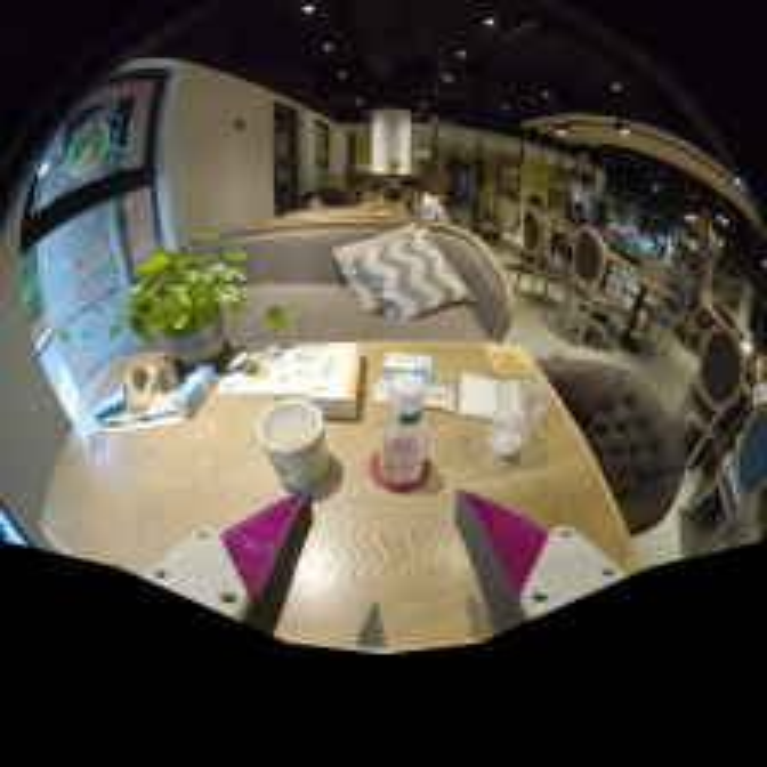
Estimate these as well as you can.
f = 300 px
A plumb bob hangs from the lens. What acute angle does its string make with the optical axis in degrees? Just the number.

50

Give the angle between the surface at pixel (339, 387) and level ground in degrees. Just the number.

0

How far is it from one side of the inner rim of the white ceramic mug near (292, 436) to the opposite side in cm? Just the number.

7.8

